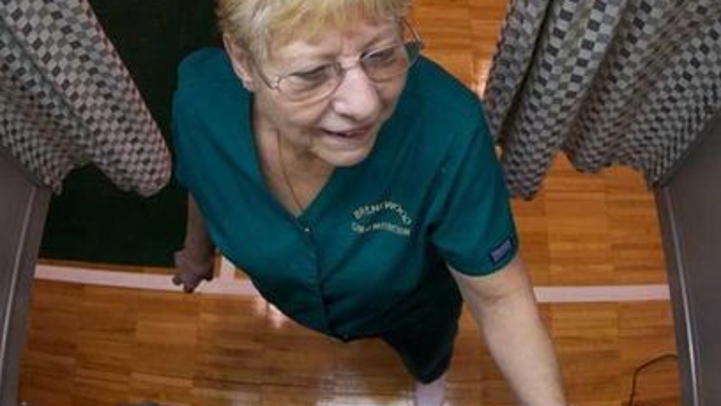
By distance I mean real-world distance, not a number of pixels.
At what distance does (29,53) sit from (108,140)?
261mm

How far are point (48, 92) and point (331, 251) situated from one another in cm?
58

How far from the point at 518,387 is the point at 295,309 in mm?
362

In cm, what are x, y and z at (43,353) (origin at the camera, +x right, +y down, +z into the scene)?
(-57, 27, 147)

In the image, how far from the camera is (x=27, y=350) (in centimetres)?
146

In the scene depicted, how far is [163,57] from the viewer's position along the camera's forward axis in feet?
5.43

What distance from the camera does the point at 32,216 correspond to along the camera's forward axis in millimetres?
1483

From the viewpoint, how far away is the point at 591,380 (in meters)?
1.46

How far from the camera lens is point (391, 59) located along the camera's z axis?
69 cm

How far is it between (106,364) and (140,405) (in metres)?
0.13

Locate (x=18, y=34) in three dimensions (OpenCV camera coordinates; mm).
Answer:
(-469, -233, 1094)

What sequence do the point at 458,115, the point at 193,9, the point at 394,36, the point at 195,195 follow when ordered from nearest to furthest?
the point at 394,36 < the point at 458,115 < the point at 195,195 < the point at 193,9

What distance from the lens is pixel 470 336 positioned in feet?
5.08

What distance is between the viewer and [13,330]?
4.70 ft

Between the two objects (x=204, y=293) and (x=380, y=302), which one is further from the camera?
(x=204, y=293)

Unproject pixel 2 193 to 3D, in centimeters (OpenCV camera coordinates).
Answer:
(-61, -2, 138)

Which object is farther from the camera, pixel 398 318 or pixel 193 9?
pixel 193 9

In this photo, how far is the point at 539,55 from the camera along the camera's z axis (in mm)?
1055

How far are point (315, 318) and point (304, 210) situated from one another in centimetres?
30

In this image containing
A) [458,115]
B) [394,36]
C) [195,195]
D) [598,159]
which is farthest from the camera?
[598,159]

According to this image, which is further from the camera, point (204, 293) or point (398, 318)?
point (204, 293)

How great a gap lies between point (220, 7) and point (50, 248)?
100cm

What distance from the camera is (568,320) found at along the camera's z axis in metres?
1.47
